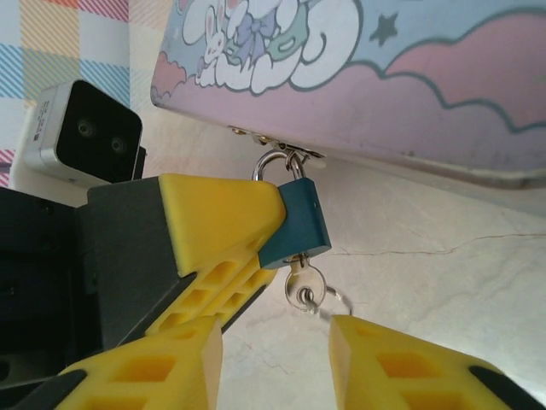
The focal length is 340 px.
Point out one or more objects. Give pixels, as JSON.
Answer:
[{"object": "key ring", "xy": [338, 301]}]

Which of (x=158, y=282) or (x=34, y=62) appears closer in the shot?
(x=158, y=282)

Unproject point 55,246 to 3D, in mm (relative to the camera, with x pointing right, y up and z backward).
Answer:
(-75, -14, -117)

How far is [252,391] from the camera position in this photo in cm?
29.1

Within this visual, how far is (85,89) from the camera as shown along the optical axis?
14.8 centimetres

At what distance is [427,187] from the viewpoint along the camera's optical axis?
6.02 inches

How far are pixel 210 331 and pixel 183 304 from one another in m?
0.025

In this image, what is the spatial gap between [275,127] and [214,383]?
69mm

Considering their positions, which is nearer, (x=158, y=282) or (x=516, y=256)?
(x=158, y=282)

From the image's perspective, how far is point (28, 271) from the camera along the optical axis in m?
0.109

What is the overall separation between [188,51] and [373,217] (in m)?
0.119

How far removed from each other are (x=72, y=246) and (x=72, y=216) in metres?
0.013

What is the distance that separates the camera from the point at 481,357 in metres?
0.136

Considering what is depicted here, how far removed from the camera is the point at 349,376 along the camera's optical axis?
0.237ft

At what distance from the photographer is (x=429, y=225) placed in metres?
0.153

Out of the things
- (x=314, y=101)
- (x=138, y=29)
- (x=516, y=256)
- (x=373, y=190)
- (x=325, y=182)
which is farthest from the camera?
(x=138, y=29)

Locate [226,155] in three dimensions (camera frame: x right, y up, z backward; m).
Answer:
(-0.039, 0.047, -0.312)

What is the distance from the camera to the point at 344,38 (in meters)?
0.067
